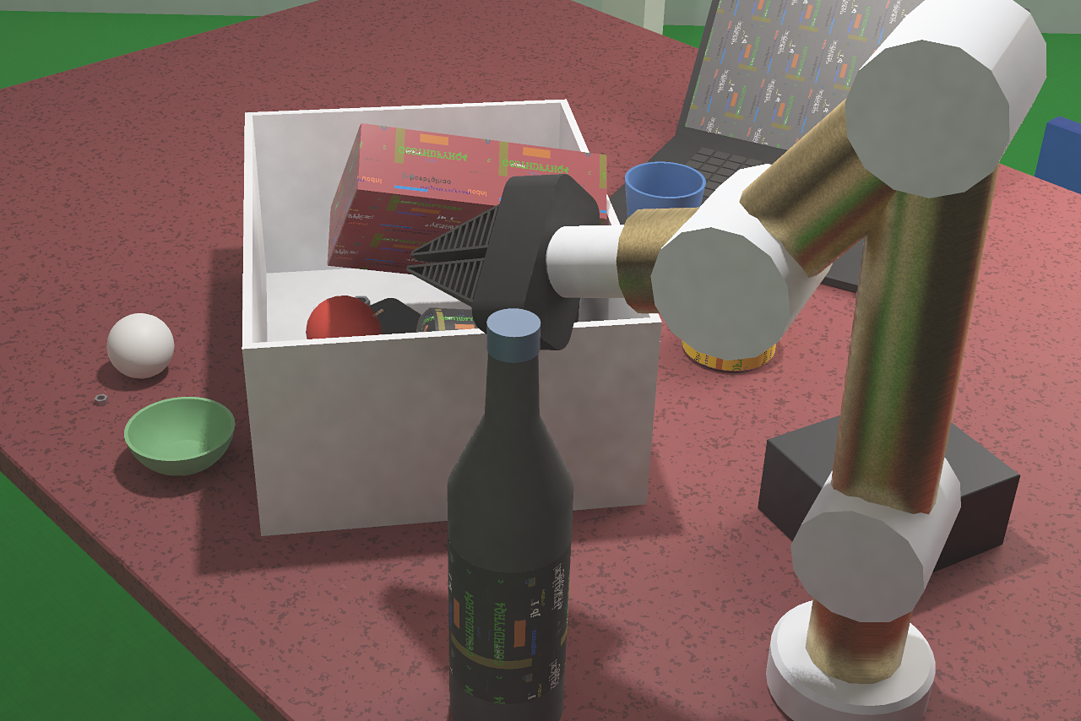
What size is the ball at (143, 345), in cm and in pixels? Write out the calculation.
Real span ≈ 5.5 cm
Endpoints: (106, 345), (173, 345)
Apparent span = 173 − 106 = 67 px
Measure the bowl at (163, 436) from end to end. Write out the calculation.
Real span ≈ 8.5 cm
Endpoints: (124, 436), (232, 436)
Apparent span = 232 − 124 = 108 px
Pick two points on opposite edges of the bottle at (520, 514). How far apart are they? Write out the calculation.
Real span ≈ 7.4 cm
Endpoints: (448, 514), (572, 514)
Apparent span = 572 − 448 = 124 px
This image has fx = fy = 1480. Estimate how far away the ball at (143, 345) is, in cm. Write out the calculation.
Distance from the camera = focal length × real span / apparent span = 1480 × 5.5 / 67 = 121.5 cm
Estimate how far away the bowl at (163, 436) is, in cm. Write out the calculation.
Distance from the camera = focal length × real span / apparent span = 1480 × 8.5 / 108 = 116.5 cm
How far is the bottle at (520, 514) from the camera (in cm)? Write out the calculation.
Distance from the camera = focal length × real span / apparent span = 1480 × 7.4 / 124 = 88.3 cm
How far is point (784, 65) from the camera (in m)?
1.677
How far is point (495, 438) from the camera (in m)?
0.850
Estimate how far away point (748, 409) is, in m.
1.284
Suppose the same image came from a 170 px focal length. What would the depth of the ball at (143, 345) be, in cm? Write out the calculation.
Distance from the camera = focal length × real span / apparent span = 170 × 5.5 / 67 = 14.0 cm
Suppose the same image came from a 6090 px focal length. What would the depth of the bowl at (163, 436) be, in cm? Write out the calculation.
Distance from the camera = focal length × real span / apparent span = 6090 × 8.5 / 108 = 479.3 cm
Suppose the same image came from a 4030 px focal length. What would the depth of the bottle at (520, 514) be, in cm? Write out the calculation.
Distance from the camera = focal length × real span / apparent span = 4030 × 7.4 / 124 = 240.5 cm
